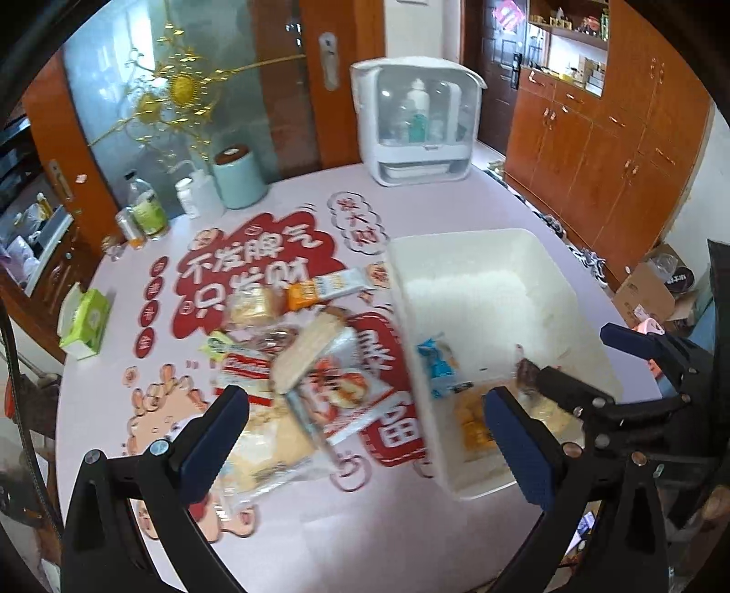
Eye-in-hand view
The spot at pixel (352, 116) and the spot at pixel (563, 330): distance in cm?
about 66.2 centimeters
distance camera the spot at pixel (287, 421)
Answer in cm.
about 28.9 centimeters
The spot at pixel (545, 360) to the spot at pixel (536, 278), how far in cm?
about 12.9 centimeters
